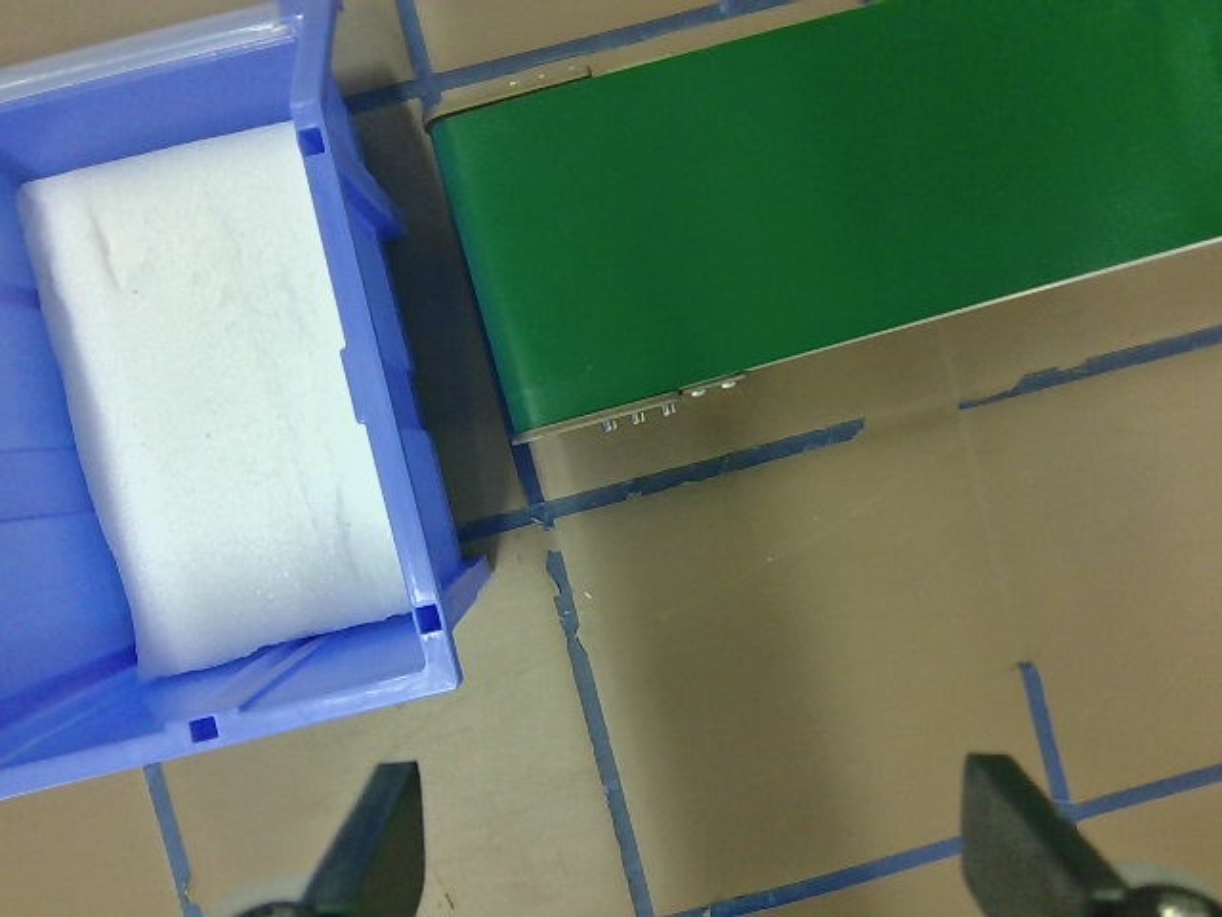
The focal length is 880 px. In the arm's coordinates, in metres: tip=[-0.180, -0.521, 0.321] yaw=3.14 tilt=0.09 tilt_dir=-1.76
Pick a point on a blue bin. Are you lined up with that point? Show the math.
Blue bin: at (79, 715)
Spot straight below the gripper: (629, 556)
Offset right in the image ≈ -0.254 m
Offset up in the image ≈ -0.058 m
Image right, in the arm's axes = (cos(yaw), sin(yaw)) = (cos(3.14), sin(3.14)) = (-1.000, 0.002)
Image up, in the arm's axes = (-sin(yaw), cos(yaw)) = (-0.002, -1.000)
Move = offset right * image right + offset up * image up = -0.254 * (-1.000, 0.002) + (-0.058) * (-0.002, -1.000) = (0.254, 0.057) m
Goal = tip + move = (-0.180, -0.521) + (0.254, 0.057) = (0.074, -0.464) m
Distance to move = sqrt(0.254^2 + 0.057^2) = 0.260 m
Lined up (within 0.02 m)? 0.260 >= 0.02, so no
